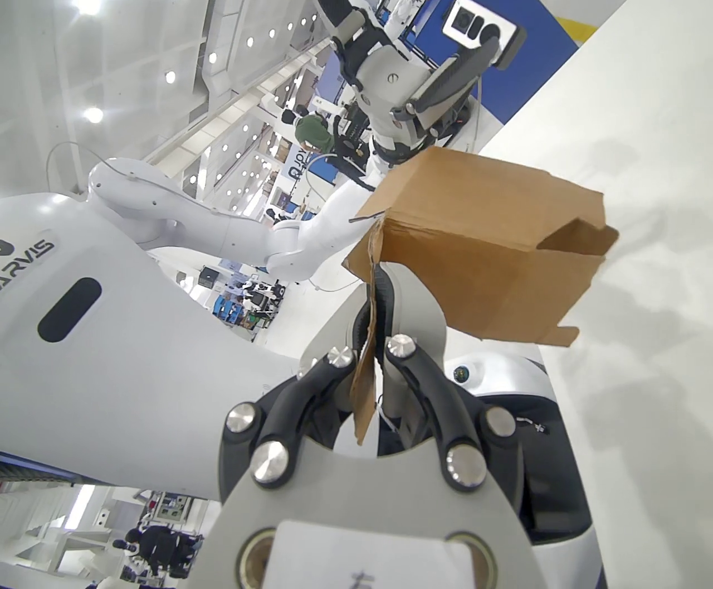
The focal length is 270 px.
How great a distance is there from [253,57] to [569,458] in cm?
761.8

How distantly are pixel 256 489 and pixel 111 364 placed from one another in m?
0.292

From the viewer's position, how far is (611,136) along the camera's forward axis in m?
0.341

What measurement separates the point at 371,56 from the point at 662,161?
32.9cm

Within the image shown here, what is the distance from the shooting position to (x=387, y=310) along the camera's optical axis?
10.6 cm

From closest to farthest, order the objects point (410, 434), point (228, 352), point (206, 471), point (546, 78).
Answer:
point (410, 434) < point (206, 471) < point (228, 352) < point (546, 78)

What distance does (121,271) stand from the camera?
0.889ft

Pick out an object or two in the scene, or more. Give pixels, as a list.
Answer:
- carton (490, 263)

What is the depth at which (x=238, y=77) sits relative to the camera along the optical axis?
5.385 meters

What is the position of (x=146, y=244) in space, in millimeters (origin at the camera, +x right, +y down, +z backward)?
(-355, -66, -410)

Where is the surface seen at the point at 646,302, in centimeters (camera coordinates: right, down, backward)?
(26.2, 1.6, -24.7)

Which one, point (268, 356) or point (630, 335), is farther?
point (268, 356)

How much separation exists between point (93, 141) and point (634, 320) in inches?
231.41

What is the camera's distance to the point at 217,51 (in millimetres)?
4572

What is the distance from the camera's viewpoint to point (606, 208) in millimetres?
314

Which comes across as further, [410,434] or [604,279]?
[604,279]

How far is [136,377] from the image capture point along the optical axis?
256 millimetres

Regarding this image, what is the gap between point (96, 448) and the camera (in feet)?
0.732
